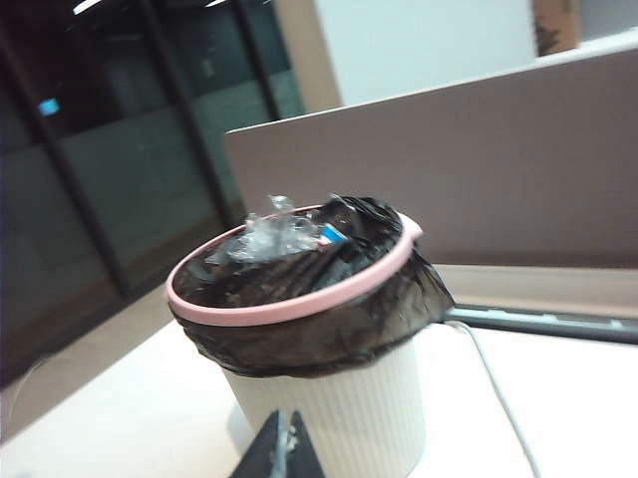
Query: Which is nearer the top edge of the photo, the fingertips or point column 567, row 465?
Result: The fingertips.
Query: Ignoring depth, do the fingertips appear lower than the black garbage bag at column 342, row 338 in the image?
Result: Yes.
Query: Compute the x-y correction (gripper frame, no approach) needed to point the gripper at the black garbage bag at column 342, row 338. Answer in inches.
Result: Right 0.8in / down 7.3in.
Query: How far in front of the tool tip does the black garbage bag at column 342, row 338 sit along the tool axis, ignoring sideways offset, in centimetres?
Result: 21.5cm.
